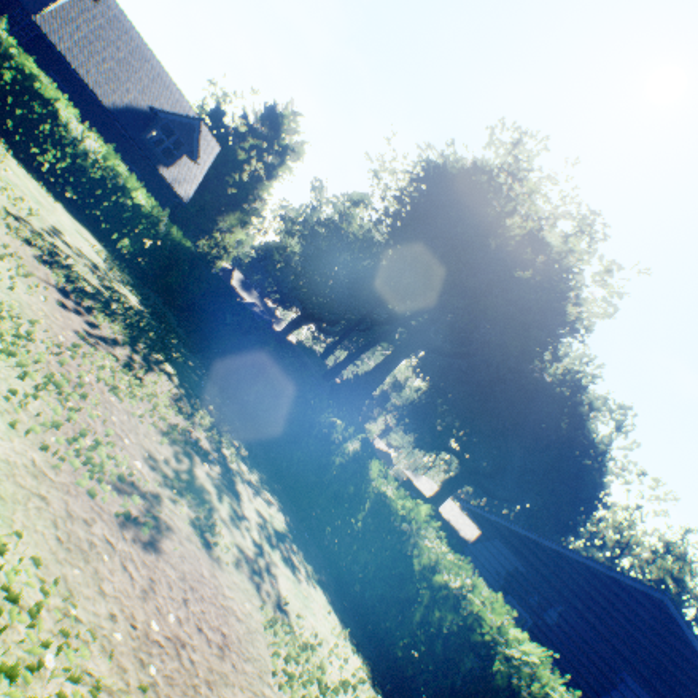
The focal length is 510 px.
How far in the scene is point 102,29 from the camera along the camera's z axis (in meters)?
25.9

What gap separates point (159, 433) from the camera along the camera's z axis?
8.40 metres

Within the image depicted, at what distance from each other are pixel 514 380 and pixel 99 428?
4396 centimetres

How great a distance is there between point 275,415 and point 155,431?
727 cm

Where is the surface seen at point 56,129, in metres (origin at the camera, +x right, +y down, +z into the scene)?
(-10.56, -7.94, 17.84)

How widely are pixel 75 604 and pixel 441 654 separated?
23.9 feet

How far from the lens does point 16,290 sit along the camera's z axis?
7695 mm

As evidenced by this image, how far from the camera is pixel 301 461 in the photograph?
45.9ft

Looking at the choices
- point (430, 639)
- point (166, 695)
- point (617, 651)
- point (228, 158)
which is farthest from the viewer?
point (228, 158)

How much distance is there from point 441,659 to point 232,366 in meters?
11.8

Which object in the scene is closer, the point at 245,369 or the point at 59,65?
the point at 245,369

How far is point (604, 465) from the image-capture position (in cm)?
5221

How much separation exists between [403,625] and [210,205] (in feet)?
195

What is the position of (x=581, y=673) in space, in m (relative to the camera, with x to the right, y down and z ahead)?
(6.33, 8.83, 14.41)

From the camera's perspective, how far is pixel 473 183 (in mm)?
43702

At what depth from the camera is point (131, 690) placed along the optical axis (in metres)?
3.96

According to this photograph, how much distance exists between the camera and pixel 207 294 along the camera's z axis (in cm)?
2164

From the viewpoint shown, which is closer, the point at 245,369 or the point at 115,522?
the point at 115,522

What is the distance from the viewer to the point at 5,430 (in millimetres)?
4903

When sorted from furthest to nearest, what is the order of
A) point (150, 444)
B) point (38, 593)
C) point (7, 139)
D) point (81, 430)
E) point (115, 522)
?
1. point (7, 139)
2. point (150, 444)
3. point (81, 430)
4. point (115, 522)
5. point (38, 593)

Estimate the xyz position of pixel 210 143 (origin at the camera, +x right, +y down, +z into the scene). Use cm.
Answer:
(-896, -1333, 3223)

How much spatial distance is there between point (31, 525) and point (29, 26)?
2708 cm
